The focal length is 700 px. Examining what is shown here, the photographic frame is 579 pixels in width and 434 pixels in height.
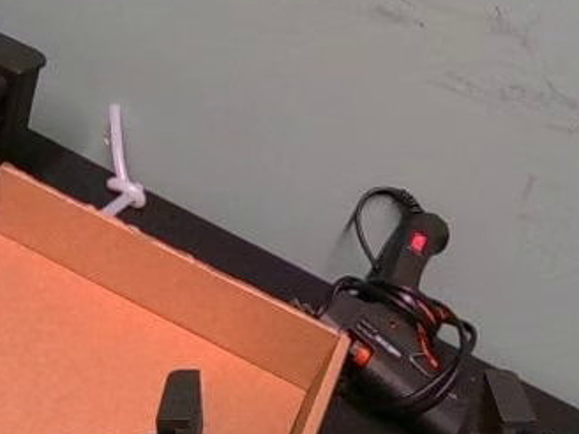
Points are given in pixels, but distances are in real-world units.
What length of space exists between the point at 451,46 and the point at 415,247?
0.110 m

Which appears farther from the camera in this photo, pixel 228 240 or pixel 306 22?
pixel 228 240

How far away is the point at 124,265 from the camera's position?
13.88 inches

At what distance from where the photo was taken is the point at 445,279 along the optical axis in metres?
0.417

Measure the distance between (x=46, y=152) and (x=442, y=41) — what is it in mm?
261

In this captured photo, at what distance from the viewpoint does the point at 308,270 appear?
0.447 metres

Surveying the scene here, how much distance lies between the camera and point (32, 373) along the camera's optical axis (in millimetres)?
302

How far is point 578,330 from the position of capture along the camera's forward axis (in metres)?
0.401

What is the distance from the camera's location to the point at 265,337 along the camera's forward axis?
1.125ft

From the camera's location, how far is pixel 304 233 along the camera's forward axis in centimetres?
43.8

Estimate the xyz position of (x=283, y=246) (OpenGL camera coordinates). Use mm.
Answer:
(-4, -18, -447)

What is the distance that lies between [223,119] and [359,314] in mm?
155

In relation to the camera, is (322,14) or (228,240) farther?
(228,240)

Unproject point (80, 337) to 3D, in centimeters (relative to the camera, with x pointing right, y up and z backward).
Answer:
(-9.6, -5.6, -32.7)

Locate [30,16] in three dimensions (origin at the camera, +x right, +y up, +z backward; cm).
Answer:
(-16.6, 12.9, -44.8)

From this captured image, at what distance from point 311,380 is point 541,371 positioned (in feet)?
0.526

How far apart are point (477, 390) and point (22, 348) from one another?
24.1 centimetres

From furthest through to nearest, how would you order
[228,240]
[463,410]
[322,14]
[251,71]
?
[228,240]
[251,71]
[322,14]
[463,410]

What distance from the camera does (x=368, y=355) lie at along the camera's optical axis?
34.0cm

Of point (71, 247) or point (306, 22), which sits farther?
point (306, 22)

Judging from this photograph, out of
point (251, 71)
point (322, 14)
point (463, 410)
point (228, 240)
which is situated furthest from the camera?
point (228, 240)

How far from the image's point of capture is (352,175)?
412 millimetres

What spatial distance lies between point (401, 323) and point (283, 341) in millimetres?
60
